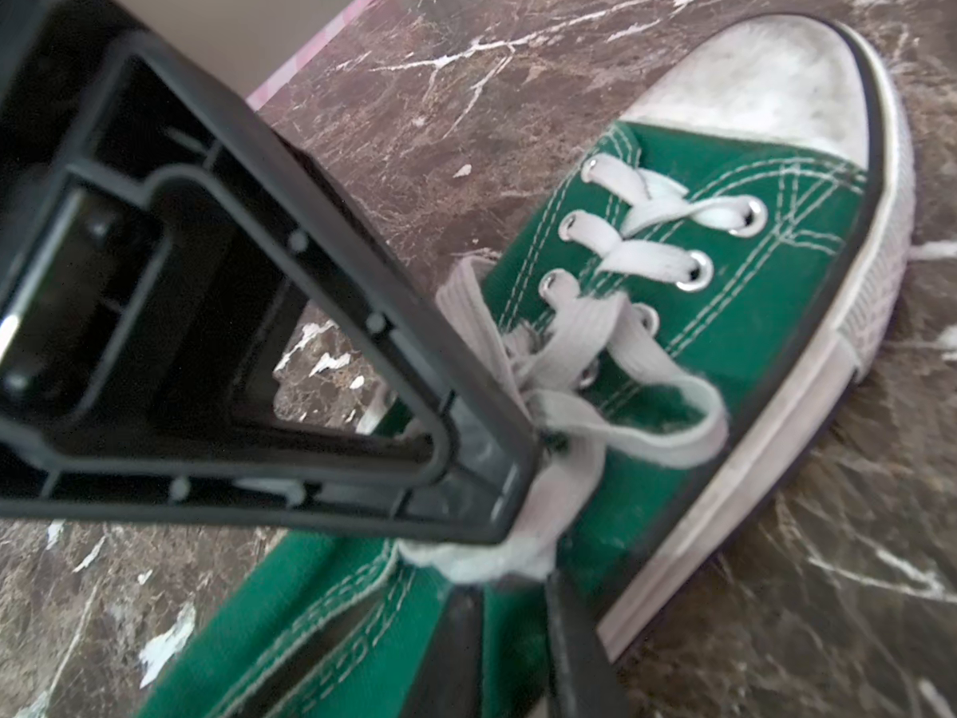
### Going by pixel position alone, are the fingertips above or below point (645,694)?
Above

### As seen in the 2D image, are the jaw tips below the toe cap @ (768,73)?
Yes

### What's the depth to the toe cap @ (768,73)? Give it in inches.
Approximately 5.6 inches

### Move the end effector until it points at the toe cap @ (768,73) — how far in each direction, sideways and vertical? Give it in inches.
Right by 2.8 inches, then up by 2.9 inches

